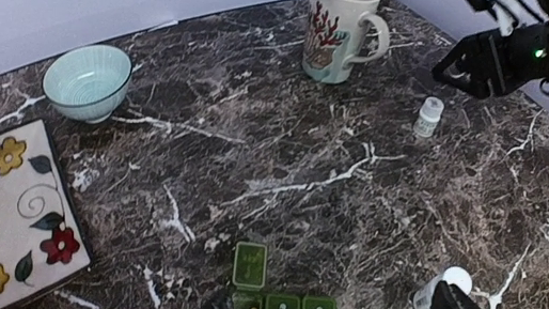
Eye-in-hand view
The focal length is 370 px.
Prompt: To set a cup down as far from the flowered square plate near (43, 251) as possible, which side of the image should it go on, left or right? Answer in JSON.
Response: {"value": "right"}

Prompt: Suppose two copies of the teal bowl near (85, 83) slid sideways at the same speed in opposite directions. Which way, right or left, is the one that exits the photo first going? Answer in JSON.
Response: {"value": "left"}

